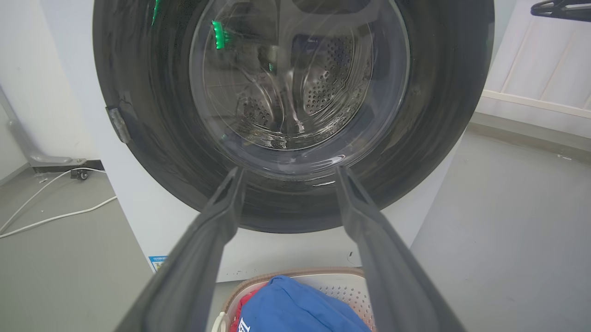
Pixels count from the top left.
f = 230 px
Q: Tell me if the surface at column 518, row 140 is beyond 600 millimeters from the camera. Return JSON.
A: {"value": true}
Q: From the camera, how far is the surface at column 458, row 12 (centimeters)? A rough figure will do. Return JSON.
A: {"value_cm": 25}
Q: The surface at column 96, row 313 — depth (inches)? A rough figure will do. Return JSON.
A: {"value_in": 20}
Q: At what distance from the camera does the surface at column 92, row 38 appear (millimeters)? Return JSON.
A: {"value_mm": 234}
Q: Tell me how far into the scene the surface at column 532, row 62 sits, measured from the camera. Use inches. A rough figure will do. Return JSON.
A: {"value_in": 52}
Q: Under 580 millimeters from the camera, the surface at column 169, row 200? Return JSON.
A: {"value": true}
